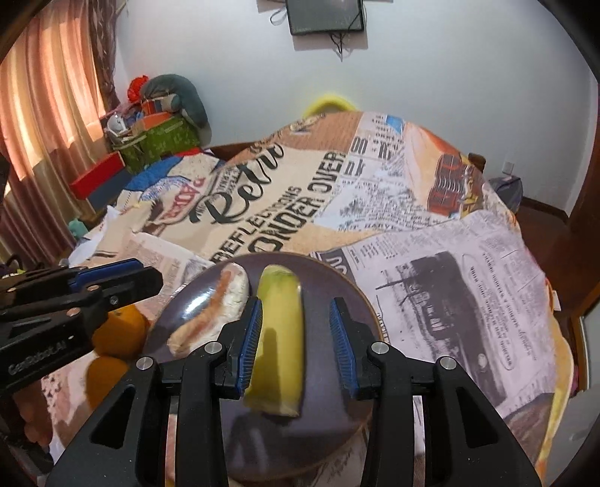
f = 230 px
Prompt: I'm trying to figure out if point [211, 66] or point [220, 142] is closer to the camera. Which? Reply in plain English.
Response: Depth-wise, of point [211, 66] and point [220, 142], the nearer is point [211, 66].

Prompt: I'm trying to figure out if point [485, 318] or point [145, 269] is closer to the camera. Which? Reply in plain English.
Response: Depth-wise, of point [485, 318] and point [145, 269], the nearer is point [145, 269].

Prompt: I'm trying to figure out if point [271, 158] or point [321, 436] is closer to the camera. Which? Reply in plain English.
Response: Depth-wise, of point [271, 158] and point [321, 436], the nearer is point [321, 436].

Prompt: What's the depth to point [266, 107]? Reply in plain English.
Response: The z-distance from the camera to point [266, 107] is 127.8 centimeters.

